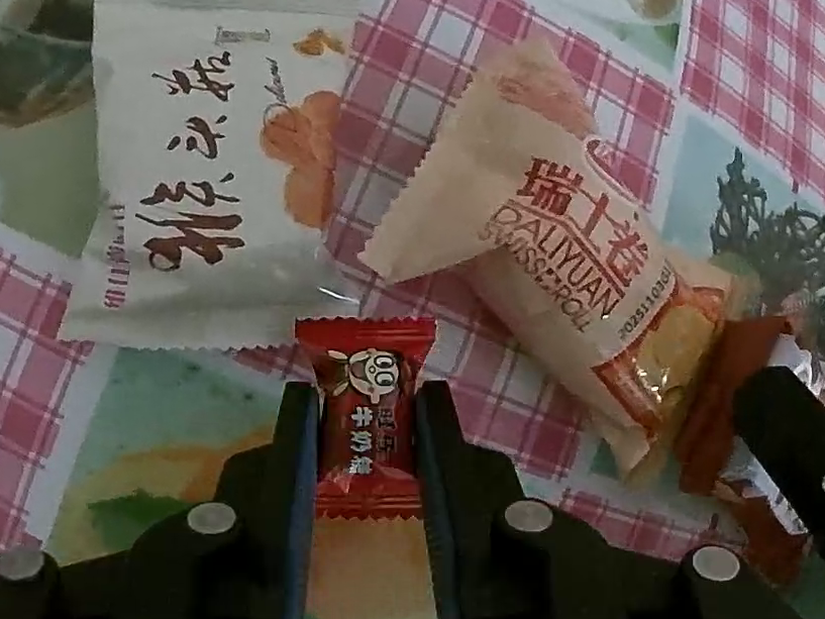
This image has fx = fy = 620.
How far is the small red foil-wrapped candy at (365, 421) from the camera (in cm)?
12.0
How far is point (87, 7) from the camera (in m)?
0.14
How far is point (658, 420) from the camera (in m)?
0.13
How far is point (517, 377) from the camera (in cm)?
14.8
